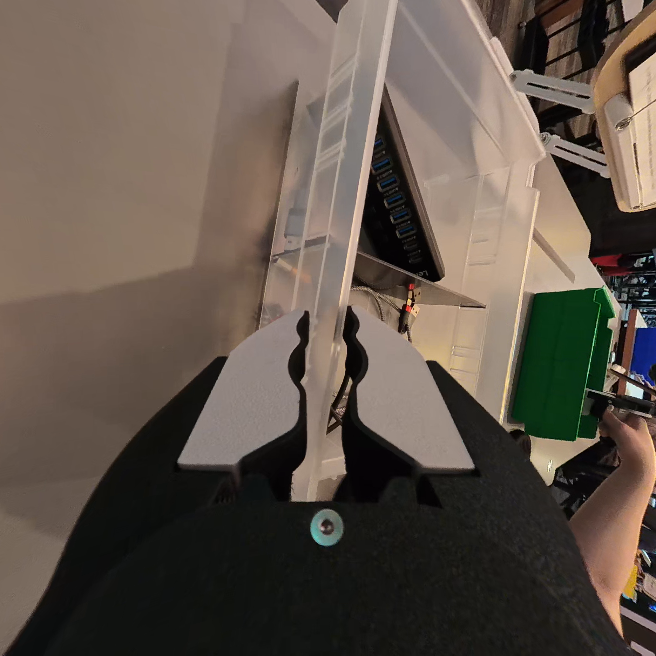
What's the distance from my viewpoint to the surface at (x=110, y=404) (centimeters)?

15.7 cm

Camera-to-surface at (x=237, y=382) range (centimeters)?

8.4 cm

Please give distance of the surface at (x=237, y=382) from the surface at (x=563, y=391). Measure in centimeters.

64.0 cm

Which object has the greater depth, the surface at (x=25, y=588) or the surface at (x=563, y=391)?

The surface at (x=563, y=391)

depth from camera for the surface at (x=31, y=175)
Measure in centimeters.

13.0 cm

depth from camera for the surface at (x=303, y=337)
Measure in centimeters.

11.3 cm

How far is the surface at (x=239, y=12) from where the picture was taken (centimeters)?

17.8 cm

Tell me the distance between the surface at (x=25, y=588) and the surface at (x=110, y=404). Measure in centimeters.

9.4 cm

